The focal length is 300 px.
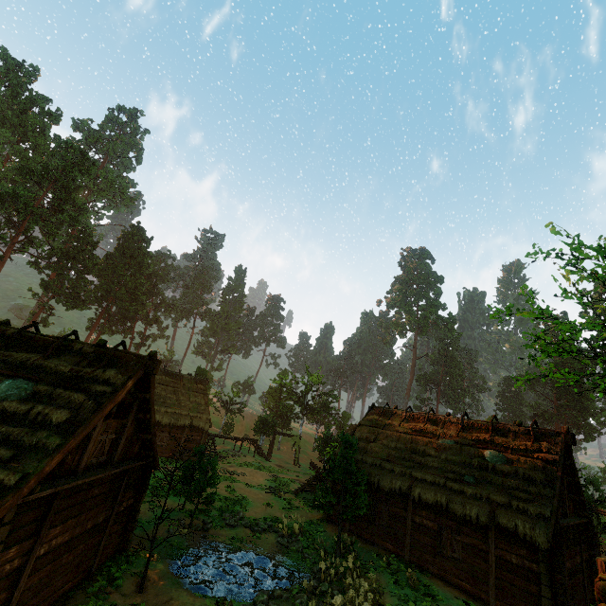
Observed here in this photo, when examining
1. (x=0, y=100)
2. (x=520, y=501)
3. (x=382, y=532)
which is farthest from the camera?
(x=0, y=100)

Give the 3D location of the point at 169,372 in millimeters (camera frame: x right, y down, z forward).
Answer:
(-14393, 7529, 32781)

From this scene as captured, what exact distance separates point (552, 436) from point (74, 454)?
21651 millimetres

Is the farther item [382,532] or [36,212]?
[36,212]

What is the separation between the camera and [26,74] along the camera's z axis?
5722 cm

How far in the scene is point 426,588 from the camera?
532 inches

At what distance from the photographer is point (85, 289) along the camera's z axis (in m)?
48.2

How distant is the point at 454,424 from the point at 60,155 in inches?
2386

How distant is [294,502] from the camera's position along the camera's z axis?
22422 mm

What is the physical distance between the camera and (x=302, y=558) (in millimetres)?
16328

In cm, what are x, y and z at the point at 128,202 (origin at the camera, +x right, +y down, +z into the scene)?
(-3569, -2060, 6191)

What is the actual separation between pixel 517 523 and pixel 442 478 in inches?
146

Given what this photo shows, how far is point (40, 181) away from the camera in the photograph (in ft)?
143

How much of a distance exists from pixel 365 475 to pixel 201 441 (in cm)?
1922

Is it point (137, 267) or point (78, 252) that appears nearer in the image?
point (78, 252)

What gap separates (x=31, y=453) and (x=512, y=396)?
81646 millimetres

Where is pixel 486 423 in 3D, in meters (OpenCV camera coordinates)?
(11.23, 7.40, 18.58)

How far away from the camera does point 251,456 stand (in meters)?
36.8

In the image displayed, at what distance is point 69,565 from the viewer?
32.2 feet

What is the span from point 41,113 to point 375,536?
78.3 meters

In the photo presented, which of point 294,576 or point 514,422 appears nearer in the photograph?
point 294,576

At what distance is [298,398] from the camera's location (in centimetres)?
5075

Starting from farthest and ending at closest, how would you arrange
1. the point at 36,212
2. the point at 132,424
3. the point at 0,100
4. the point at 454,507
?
the point at 0,100 → the point at 36,212 → the point at 454,507 → the point at 132,424
